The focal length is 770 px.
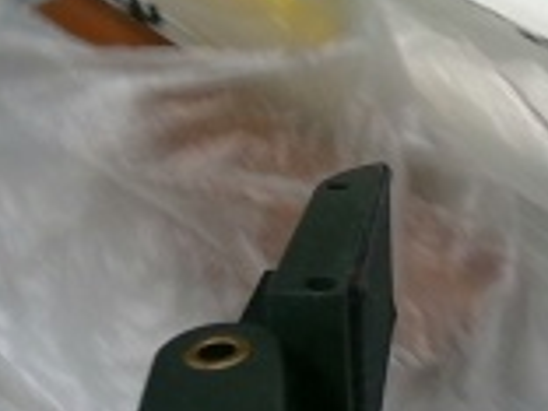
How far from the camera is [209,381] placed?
0.226 ft

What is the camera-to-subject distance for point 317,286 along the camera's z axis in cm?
7.6

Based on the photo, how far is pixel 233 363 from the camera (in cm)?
7.1

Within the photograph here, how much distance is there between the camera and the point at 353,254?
8.0 centimetres

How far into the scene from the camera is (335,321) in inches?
2.88

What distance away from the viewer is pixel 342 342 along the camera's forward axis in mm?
74

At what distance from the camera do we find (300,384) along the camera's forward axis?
76mm

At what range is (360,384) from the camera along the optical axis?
2.99 inches

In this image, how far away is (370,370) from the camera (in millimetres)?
79
